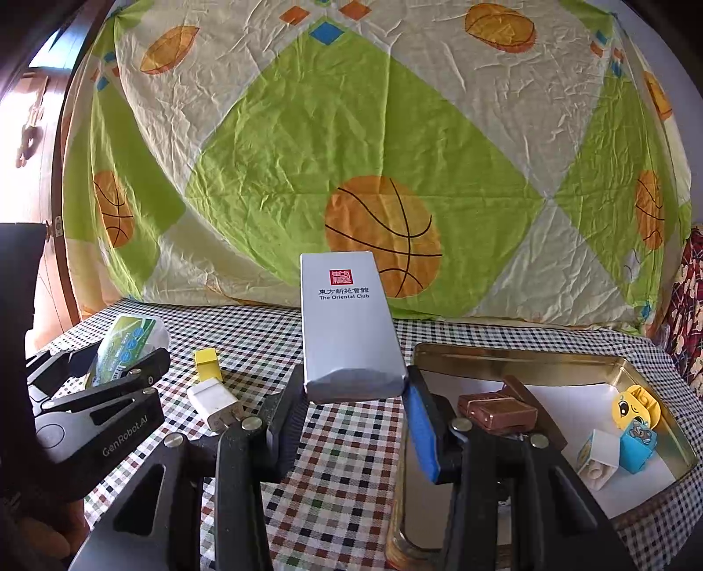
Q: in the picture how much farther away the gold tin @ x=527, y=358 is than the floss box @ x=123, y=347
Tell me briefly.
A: 12.5cm farther.
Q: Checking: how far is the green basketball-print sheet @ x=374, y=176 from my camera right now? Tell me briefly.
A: The camera is 30.8cm from the green basketball-print sheet @ x=374, y=176.
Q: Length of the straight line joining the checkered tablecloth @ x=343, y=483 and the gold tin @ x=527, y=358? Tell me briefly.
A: I get 21.5cm.
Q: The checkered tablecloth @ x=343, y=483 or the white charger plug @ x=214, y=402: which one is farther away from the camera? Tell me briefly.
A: The white charger plug is the more distant one.
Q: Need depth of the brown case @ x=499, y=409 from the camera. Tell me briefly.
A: It's roughly 16.8cm from the lens.
